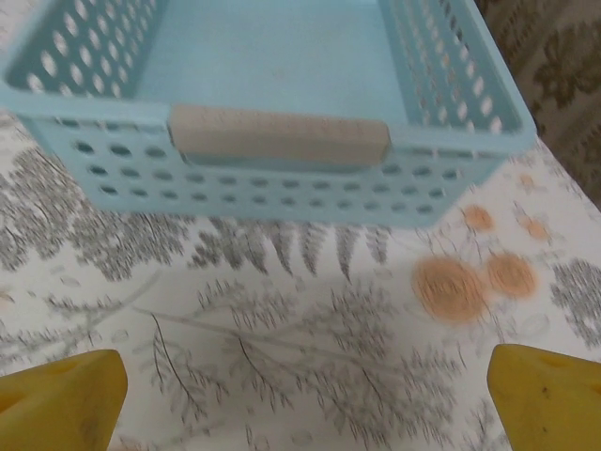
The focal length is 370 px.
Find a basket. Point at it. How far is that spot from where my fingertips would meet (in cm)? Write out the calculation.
Where the fingertips would meet: pixel (307, 365), depth ≈ 9.3 cm
Basket: pixel (355, 133), depth ≈ 13.4 cm
Ahead = object depth − fingertip depth = 13.4 − 9.3 = 4.1 cm
Right of the fingertips ≈ 1.8 cm
Down from the fingertips ≈ -6.9 cm
Distance = √(ahead² + right² + down²) = √(4.1² + 1.8² + (-6.9)²) = 8.2 cm
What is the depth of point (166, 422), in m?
0.15
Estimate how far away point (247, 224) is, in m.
0.20
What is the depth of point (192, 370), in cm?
16.1
